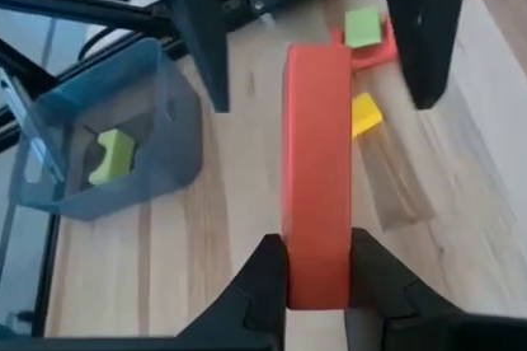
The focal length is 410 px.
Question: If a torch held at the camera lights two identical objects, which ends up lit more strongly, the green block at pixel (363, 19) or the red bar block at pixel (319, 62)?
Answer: the red bar block

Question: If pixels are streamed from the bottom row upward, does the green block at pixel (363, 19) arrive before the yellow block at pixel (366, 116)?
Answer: no

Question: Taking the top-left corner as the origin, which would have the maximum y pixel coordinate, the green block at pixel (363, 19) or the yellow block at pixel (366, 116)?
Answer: the yellow block

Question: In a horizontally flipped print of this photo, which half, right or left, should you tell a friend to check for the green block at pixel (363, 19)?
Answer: left

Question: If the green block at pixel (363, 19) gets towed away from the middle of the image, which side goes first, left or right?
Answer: right

